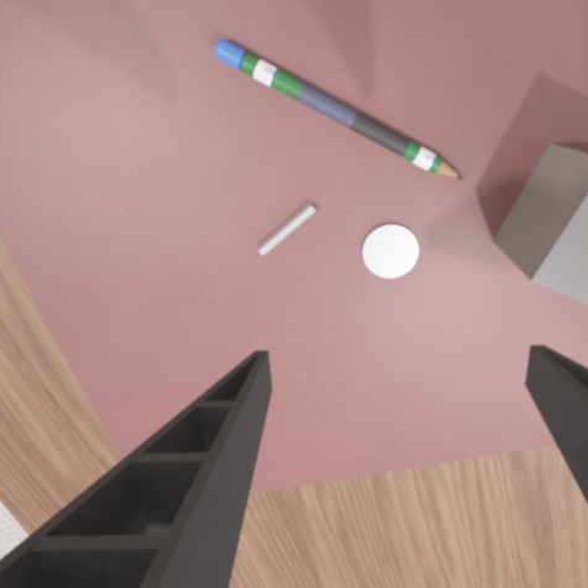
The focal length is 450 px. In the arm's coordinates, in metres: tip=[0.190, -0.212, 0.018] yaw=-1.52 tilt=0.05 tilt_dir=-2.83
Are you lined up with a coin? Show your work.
Coin: pixel (390, 250)
Spot straight below the gripper: (371, 235)
Gap right in the image ~ 0.009 m
Gap up in the image ~ -0.007 m
Image right, in the arm's axes = (cos(yaw), sin(yaw)) = (cos(-1.52), sin(-1.52)) = (0.051, -0.999)
Image up, in the arm's axes = (-sin(yaw), cos(yaw)) = (0.999, 0.051)
Move = gap right * image right + gap up * image up = 0.009 * (0.051, -0.999) + (-0.007) * (0.999, 0.051) = (-0.007, -0.009) m
Goal = tip + move = (0.190, -0.212) + (-0.007, -0.009) = (0.183, -0.221) m
Length of the move = sqrt((-0.007)**2 + (-0.009)**2) = 0.011 m
Lined up (within 0.02 m)? 0.011 < 0.02, so yes
